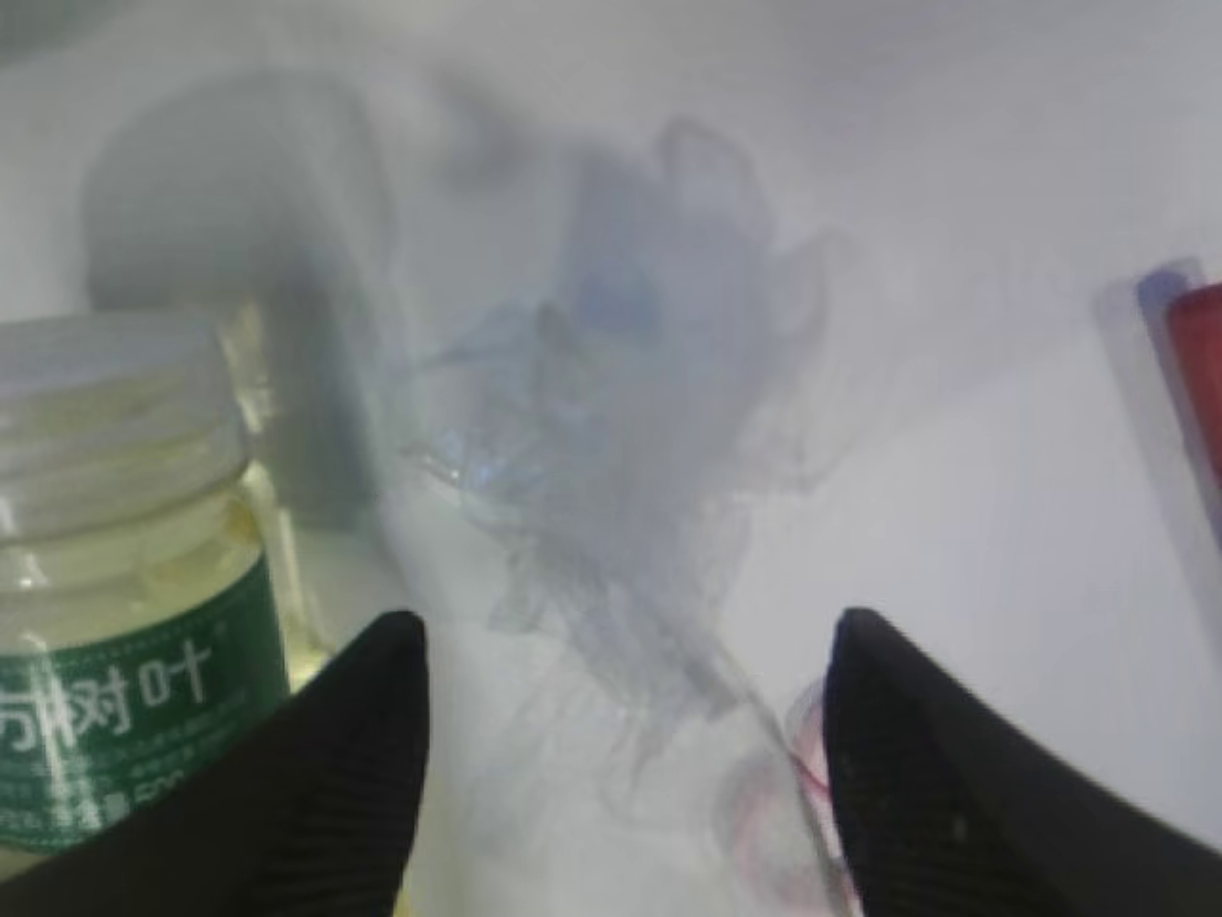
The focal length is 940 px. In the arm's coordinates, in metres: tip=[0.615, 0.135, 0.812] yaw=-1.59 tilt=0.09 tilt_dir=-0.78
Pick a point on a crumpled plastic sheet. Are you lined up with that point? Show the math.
Crumpled plastic sheet: pixel (611, 438)
Spot straight below the gripper: (612, 534)
Gap right in the picture: about 0.001 m
Gap up in the picture: about 0.018 m
Picture right, in the arm's axes = (cos(yaw), sin(yaw)) = (cos(-1.59), sin(-1.59)) = (-0.019, -1.000)
Picture up, in the arm's axes = (-sin(yaw), cos(yaw)) = (1.000, -0.019)
Move = gap right * picture right + gap up * picture up = 0.001 * (-0.019, -1.000) + 0.018 * (1.000, -0.019) = (0.018, -0.001) m
New position = tip + move = (0.615, 0.135) + (0.018, -0.001) = (0.633, 0.134) m
Length of the move = sqrt(0.018^2 + (-0.001)^2) = 0.018 m
Lined up (within 0.02 m)? 0.018 < 0.02, so yes
